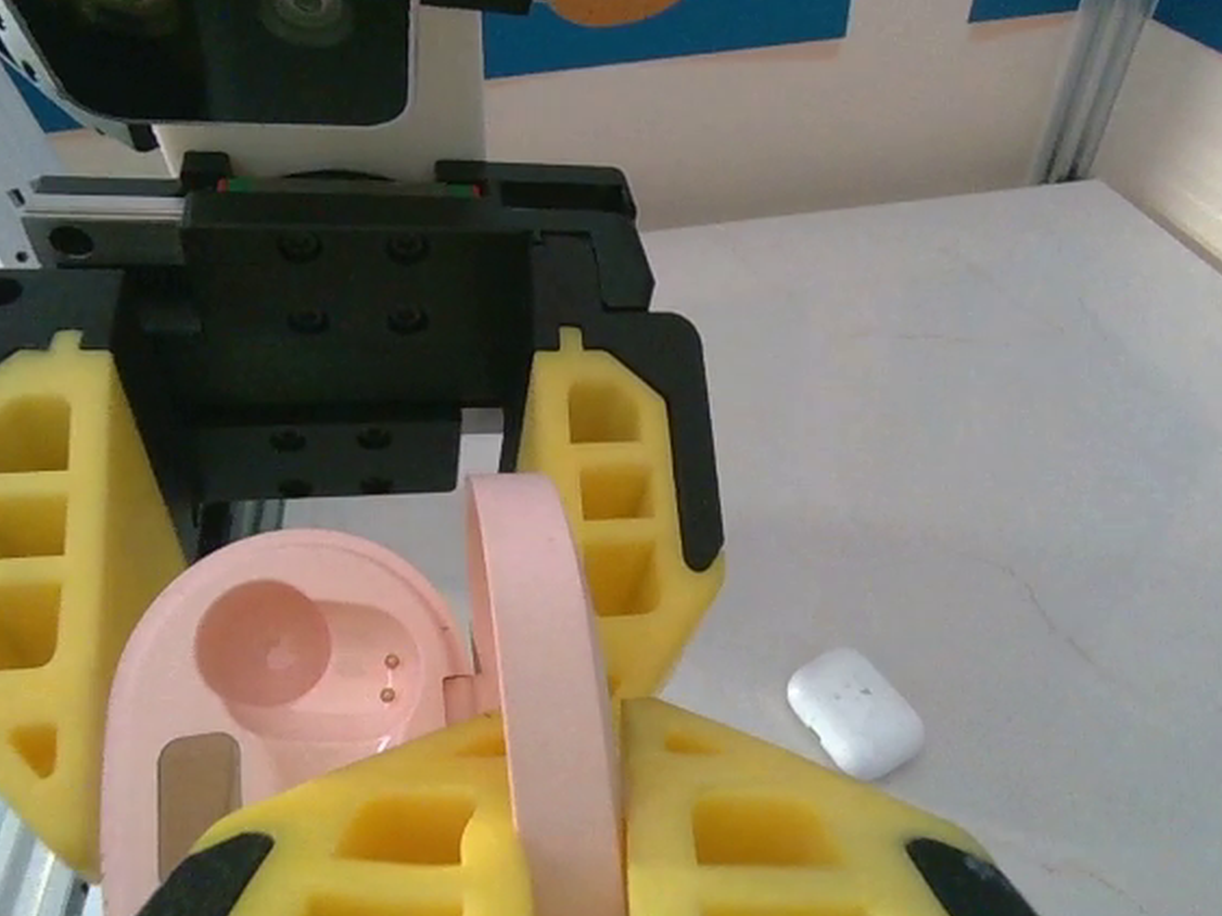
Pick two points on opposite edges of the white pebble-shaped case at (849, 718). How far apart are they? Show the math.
Physical size ~ 4.2 cm
Opposite edges: (821, 741), (891, 686)
Size in pixels = sqrt((891 - 821)**2 + (741 - 686)**2) = 89 px
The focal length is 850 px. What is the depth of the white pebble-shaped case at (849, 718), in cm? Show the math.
Distance = focal length * physical size / size in pixels = 850 * 4.2 / 89 = 40.1 cm
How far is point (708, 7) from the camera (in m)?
0.681
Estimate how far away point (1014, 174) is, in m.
0.828
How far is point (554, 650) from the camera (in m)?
0.070
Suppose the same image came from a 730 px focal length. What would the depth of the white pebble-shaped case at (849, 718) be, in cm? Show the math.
Distance = focal length * physical size / size in pixels = 730 * 4.2 / 89 = 34.4 cm
